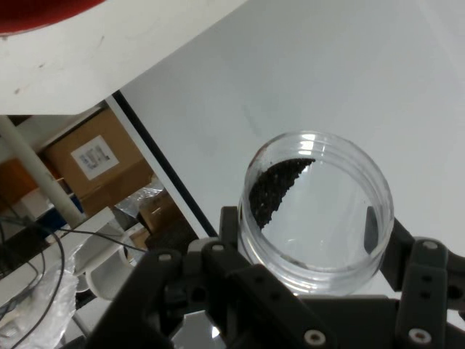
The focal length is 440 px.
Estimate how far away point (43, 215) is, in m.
1.20
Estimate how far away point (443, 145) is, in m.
0.96
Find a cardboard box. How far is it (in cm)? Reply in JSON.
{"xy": [97, 158], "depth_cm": 126.1}
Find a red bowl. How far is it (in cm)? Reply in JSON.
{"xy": [19, 14], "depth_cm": 20.0}
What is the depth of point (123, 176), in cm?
125.8
